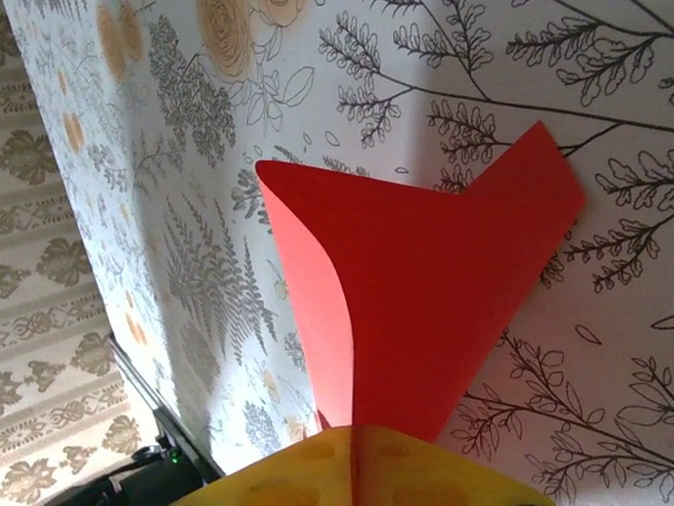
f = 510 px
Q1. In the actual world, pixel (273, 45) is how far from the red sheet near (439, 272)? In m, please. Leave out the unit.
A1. 0.100

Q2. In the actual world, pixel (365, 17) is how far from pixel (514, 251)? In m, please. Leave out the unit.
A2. 0.068

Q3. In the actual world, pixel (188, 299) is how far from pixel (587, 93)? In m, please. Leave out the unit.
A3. 0.286

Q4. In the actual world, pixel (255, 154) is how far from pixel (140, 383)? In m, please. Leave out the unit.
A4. 0.526

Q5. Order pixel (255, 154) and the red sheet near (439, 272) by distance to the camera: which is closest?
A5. red sheet near (439, 272)

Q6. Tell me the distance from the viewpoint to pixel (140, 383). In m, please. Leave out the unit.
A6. 0.628

